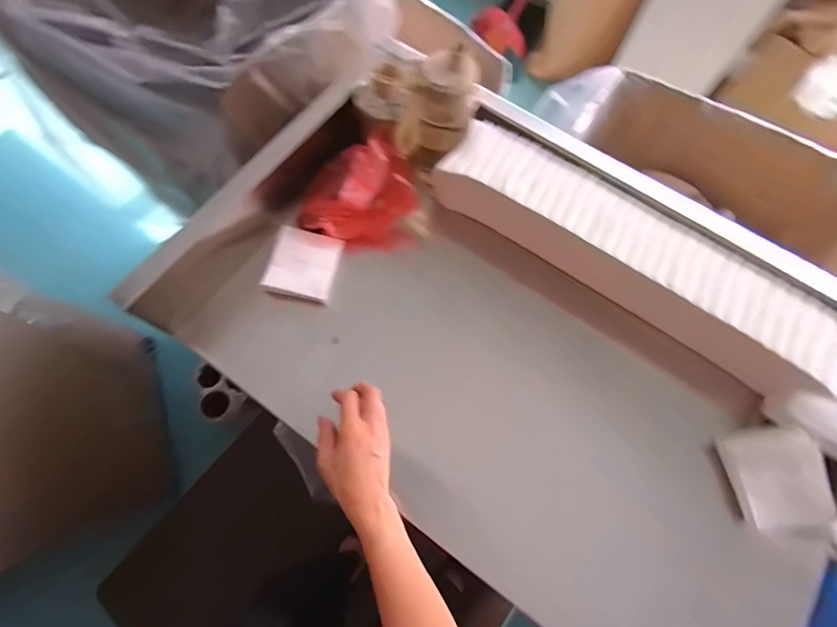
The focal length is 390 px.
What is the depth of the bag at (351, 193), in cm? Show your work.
Opposite edges: (303, 200), (419, 199)
Real span ≈ 16.7 cm
Span in pixels = √((419 − 303)² + (200 − 199)²) = 116 px
Depth = focal length × real span ÷ span in pixels = 390 × 16.7 ÷ 116 = 56.1 cm
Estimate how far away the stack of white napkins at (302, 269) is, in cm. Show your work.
Opposite edges: (270, 255), (335, 275)
Real span ≈ 9.7 cm
Span in pixels = √((335 − 270)² + (275 − 255)²) = 68 px
Depth = focal length × real span ÷ span in pixels = 390 × 9.7 ÷ 68 = 55.6 cm
